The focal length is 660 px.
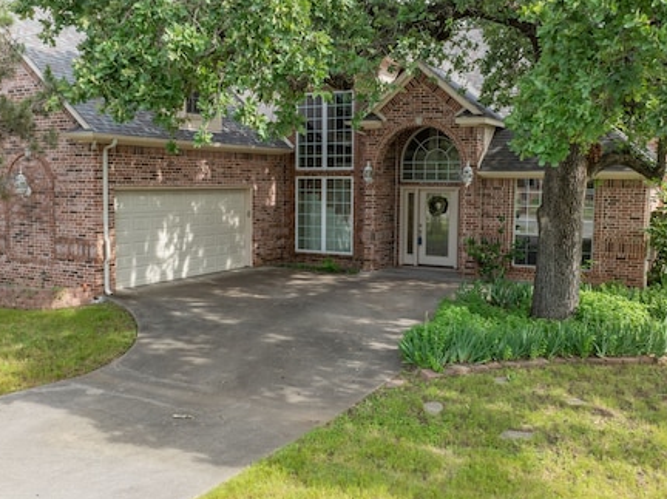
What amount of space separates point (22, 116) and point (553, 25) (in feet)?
26.4

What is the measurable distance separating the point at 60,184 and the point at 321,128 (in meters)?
7.26

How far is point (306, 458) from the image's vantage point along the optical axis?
6.16 metres

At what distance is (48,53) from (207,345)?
28.3 feet

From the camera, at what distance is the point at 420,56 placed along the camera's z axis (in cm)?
1073

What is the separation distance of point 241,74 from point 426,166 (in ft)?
35.6

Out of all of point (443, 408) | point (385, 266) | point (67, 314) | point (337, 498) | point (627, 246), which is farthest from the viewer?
point (385, 266)

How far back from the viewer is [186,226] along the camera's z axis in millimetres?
15895

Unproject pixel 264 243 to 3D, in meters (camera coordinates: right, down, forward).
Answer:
(-1.91, -0.18, 18.24)

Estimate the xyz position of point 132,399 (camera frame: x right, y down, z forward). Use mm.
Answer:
(-2434, 1806, 7967)

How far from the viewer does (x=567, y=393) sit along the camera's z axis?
26.6ft

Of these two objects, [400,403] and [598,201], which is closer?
[400,403]

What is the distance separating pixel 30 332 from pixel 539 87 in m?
8.78

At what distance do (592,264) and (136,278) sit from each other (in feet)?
33.4

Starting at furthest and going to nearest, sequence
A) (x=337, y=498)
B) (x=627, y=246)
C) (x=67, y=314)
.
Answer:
(x=627, y=246), (x=67, y=314), (x=337, y=498)

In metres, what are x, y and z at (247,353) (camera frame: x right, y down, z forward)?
(-1.28, 1.54, 9.89)

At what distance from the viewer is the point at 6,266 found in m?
14.7

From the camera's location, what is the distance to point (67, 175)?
1359cm

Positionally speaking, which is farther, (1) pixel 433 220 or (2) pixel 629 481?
(1) pixel 433 220

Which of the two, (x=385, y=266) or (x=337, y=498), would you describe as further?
(x=385, y=266)

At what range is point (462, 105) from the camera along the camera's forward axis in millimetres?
15874

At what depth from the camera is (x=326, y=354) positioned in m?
9.80

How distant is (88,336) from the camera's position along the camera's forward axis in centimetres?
1070
